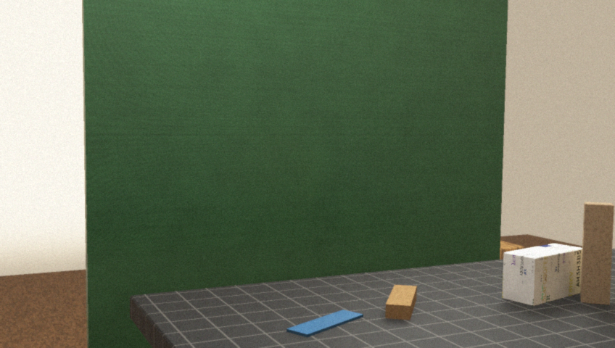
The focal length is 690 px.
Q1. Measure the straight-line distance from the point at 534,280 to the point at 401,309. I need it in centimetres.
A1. ~17.9 cm

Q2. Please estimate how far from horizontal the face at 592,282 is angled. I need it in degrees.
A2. ~90 degrees

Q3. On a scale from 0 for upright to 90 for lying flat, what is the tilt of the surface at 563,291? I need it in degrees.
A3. ~0 degrees

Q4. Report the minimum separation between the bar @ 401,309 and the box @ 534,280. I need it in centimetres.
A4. ~10.7 cm

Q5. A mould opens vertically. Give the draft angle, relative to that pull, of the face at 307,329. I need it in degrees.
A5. ~90 degrees

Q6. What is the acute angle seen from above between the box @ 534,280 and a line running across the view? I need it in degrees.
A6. ~38 degrees

